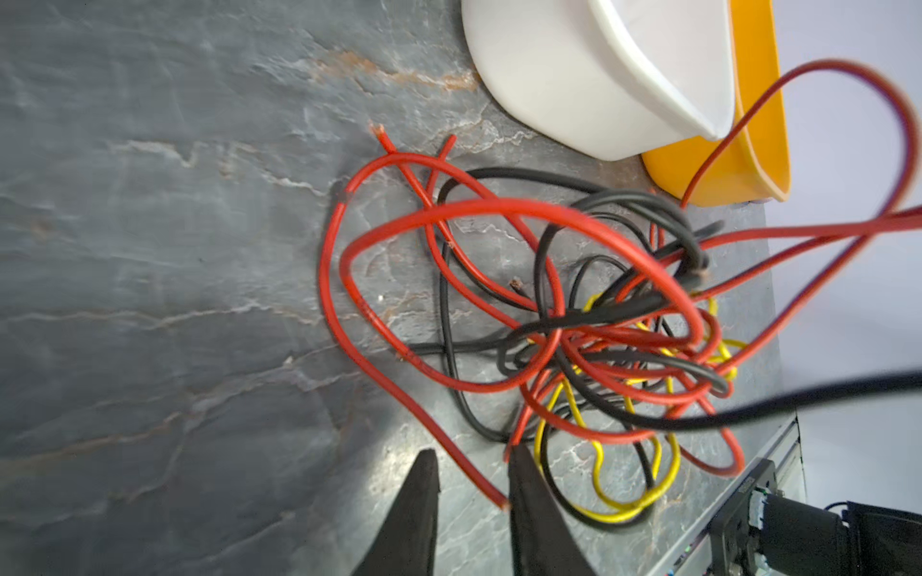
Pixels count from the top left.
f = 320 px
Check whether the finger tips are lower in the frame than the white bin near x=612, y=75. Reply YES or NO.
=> YES
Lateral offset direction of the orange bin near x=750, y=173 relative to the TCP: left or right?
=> right
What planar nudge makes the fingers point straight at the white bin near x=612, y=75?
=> 0.06 m right, 0.10 m up
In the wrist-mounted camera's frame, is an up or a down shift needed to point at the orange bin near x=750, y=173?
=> up
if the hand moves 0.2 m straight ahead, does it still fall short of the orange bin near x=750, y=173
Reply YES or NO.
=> NO
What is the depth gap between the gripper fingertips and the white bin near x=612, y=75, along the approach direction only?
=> about 0.08 m
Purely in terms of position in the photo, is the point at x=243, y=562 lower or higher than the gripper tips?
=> lower
